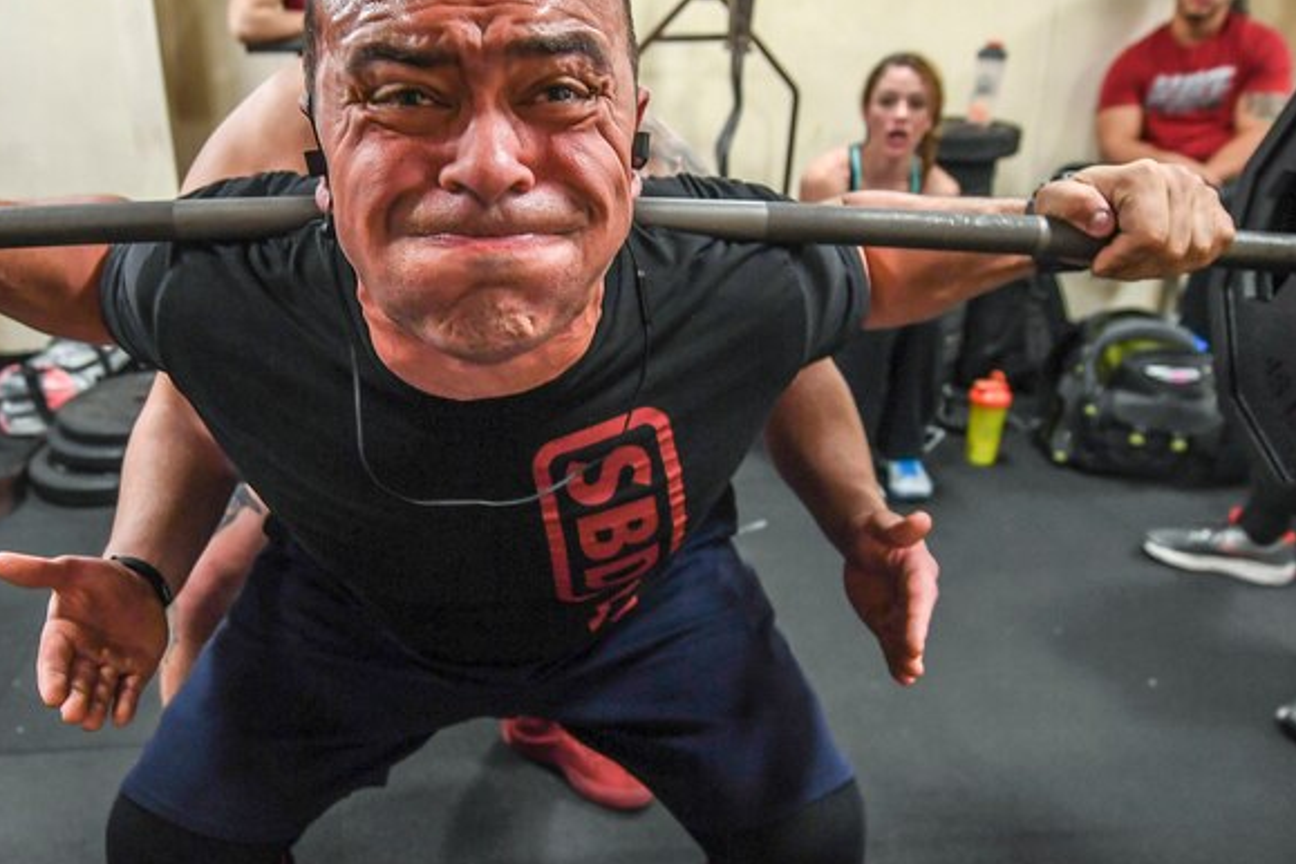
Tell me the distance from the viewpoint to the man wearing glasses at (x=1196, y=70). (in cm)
Approximately 271 cm.
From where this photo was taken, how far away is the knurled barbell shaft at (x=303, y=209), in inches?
Somewhere near 35 in.
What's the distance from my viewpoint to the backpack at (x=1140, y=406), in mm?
The depth is 2333 mm.
